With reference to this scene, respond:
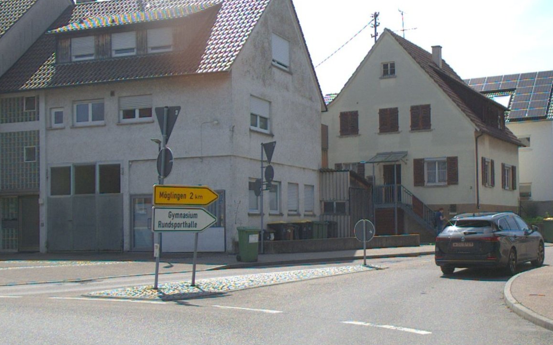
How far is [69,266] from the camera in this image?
24057 millimetres

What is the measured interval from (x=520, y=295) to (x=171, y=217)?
698cm

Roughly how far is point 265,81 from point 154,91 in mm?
4402

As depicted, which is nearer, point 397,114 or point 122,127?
point 122,127

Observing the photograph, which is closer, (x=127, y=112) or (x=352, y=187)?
(x=127, y=112)

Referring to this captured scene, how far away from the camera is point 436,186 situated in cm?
3844

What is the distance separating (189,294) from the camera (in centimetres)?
1517

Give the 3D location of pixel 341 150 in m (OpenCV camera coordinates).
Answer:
(3.50, -1.11, 41.27)

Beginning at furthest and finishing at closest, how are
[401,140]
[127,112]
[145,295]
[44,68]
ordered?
1. [401,140]
2. [44,68]
3. [127,112]
4. [145,295]

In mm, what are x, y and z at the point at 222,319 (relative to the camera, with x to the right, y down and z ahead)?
(-785, 2058, 11320)

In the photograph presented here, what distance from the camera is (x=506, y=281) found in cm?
1702

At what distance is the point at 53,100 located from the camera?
102ft

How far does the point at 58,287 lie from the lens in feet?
58.6

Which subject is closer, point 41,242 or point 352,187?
point 41,242

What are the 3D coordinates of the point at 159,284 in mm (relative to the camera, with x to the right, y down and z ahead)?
(-2657, 2435, 17779)

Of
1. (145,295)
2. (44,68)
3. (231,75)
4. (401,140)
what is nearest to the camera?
(145,295)

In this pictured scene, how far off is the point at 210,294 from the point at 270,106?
16596 mm

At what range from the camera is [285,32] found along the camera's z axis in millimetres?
32834

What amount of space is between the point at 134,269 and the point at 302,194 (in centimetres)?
1257

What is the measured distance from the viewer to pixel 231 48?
95.2ft

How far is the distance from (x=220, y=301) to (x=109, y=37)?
63.8 feet

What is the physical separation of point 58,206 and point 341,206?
15767 mm

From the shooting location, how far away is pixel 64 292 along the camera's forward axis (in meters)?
16.4
